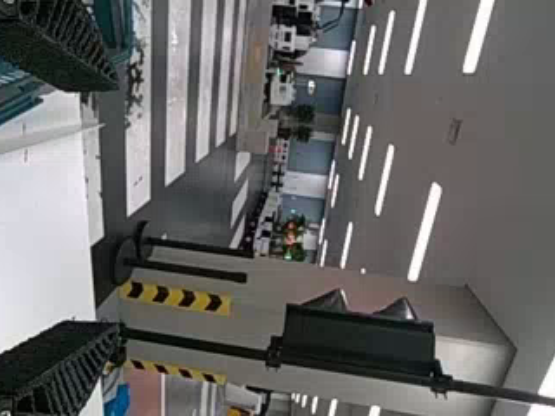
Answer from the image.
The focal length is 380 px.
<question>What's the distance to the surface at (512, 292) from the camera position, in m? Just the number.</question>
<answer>2.62</answer>
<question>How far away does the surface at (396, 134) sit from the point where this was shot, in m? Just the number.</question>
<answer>6.32</answer>
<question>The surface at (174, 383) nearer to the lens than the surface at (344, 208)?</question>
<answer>yes</answer>
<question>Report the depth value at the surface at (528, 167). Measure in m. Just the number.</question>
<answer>2.65</answer>
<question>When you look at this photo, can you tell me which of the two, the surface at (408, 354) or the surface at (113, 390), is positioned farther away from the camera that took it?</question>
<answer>surface at (113, 390)</answer>
